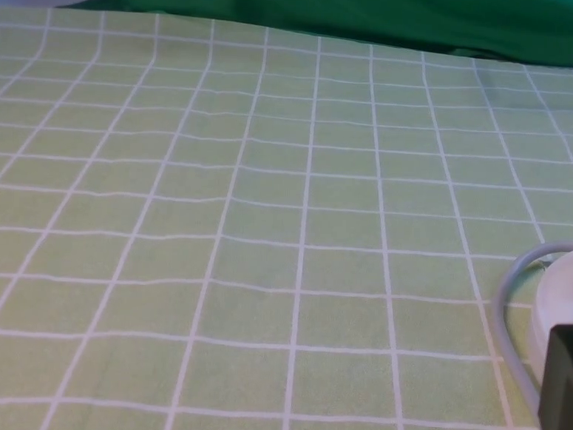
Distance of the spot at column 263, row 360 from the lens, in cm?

32.0 cm

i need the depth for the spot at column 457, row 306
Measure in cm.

35.0 cm

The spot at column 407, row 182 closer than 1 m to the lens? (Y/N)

Y

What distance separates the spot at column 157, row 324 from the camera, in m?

0.340 m

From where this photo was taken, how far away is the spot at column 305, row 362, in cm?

31.8 cm

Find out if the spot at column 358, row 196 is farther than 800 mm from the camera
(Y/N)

N

